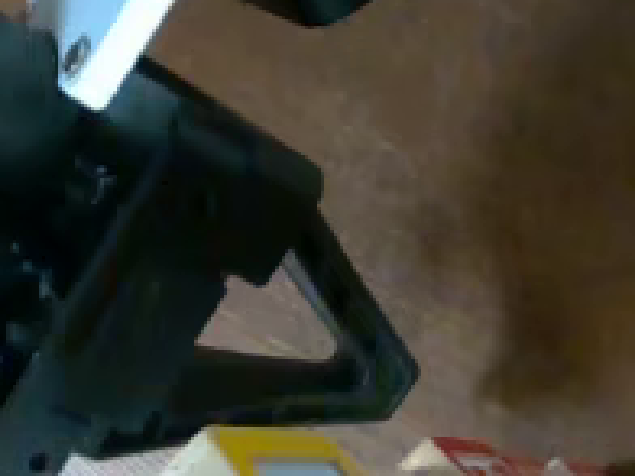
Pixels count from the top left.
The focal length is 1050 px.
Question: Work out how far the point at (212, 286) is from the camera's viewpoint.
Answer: 15.5 cm.

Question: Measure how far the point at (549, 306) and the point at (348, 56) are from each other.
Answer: 8.7 cm.

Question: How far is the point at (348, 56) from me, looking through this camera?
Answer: 28.8 cm.

